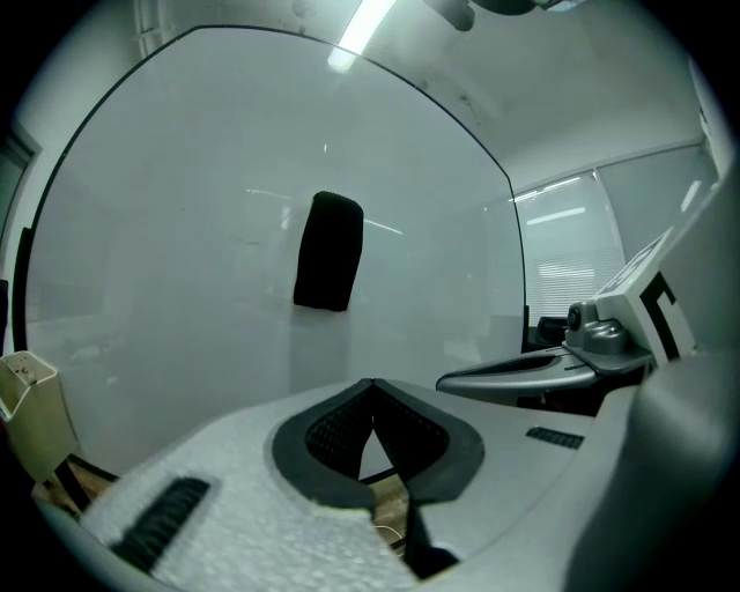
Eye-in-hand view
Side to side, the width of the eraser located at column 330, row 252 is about 0.06 m.
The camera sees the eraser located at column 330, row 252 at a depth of 0.17 m.
